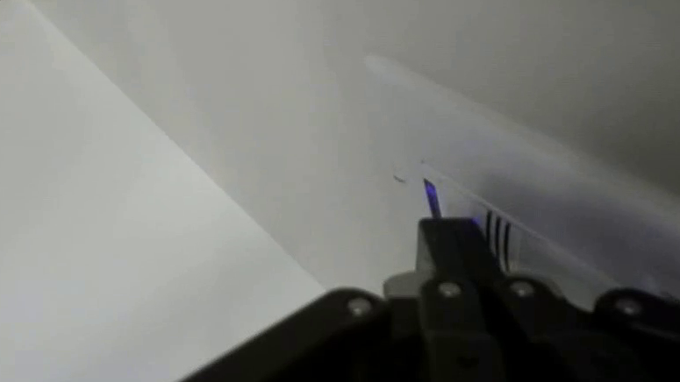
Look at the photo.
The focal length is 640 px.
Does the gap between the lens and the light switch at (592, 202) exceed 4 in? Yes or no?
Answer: Yes.
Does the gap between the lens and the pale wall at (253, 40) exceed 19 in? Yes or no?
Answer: No.
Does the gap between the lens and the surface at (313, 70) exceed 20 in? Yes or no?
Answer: No.
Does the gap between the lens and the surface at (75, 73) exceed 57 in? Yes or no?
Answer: No.
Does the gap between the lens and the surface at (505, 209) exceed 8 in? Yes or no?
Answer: No.
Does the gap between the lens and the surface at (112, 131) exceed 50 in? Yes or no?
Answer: No.
